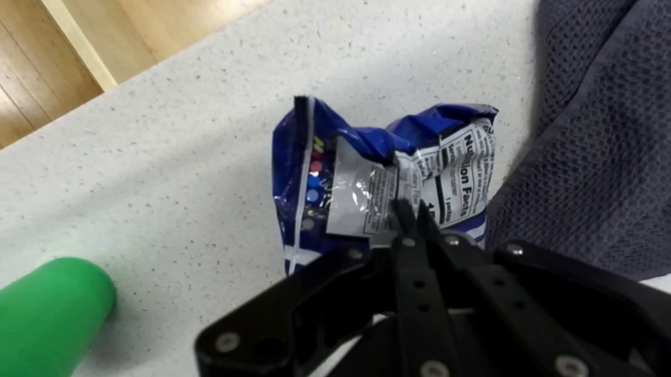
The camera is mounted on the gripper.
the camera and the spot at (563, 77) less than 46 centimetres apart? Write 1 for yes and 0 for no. 1
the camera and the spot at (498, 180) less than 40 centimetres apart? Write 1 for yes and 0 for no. 1
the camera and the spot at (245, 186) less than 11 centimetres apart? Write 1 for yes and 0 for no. 0
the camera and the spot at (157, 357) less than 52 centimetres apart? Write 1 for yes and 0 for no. 1
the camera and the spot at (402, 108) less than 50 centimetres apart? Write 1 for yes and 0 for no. 1
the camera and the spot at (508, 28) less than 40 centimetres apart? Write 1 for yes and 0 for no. 1
